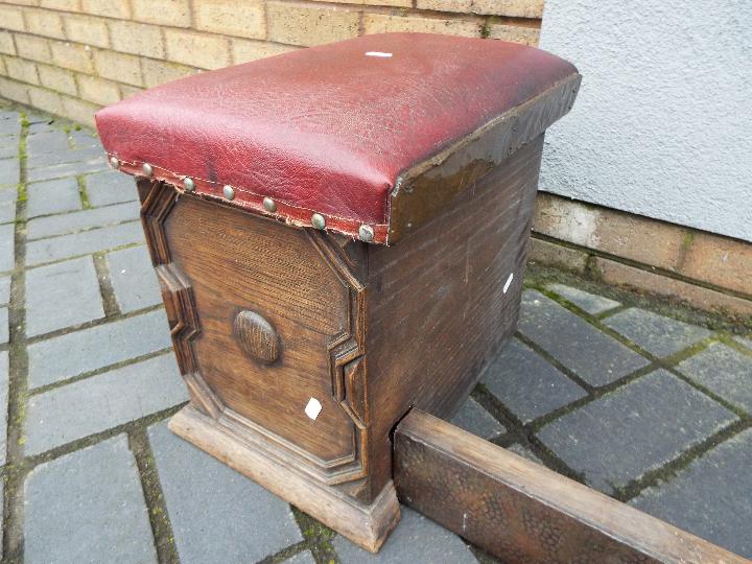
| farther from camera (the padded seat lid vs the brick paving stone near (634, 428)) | brick paving stone |
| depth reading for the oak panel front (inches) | 27.1 |
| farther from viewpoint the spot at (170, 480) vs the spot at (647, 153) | spot at (647, 153) |
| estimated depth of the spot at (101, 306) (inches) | 43.7 |
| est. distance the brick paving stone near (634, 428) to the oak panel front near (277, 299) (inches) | 17.3 |
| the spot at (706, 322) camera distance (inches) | 42.3 |
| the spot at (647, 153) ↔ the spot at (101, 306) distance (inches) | 30.9 |
